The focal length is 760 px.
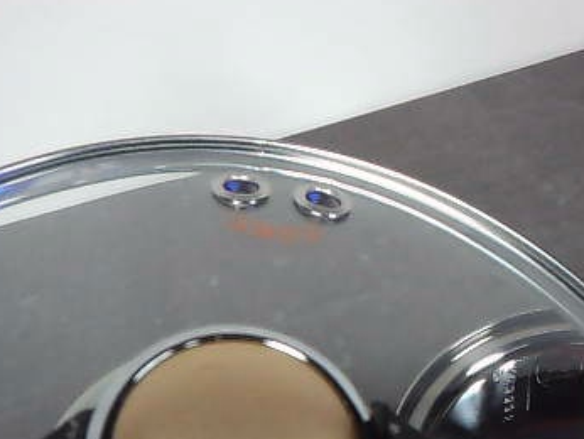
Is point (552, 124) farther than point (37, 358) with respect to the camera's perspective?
Yes

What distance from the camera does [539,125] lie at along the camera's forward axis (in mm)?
828

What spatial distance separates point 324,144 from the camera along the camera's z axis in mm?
867

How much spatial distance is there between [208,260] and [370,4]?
0.321 m

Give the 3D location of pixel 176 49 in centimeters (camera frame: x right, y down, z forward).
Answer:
(-11.7, -17.0, 78.0)

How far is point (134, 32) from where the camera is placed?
2.481 ft

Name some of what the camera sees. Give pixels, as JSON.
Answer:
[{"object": "glass lid", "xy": [16, 259]}]

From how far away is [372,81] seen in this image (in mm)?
869

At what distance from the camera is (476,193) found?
0.761 meters

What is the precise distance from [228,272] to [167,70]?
0.966ft

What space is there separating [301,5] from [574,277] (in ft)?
2.085

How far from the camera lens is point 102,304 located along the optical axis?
2.382ft

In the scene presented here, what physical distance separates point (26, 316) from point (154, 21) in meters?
0.316

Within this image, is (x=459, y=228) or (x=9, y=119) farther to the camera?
(x=9, y=119)

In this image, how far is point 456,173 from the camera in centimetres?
78.8

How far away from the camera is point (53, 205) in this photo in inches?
34.91

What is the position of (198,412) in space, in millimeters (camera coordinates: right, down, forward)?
(-13, 28, 108)

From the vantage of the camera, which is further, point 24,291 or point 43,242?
point 43,242
